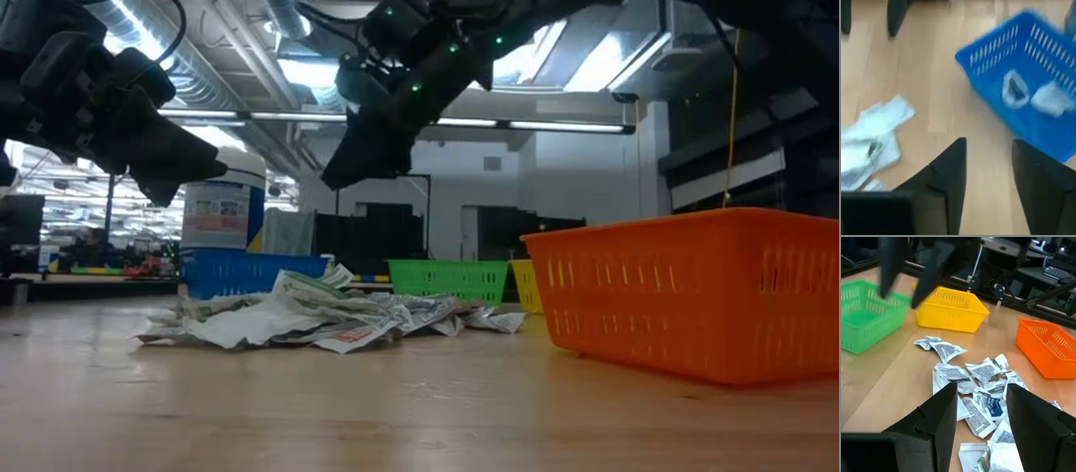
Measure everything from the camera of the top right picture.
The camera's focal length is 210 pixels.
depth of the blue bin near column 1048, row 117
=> Approximately 25.8 centimeters.
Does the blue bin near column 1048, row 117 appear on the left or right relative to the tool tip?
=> Right, no doubt.
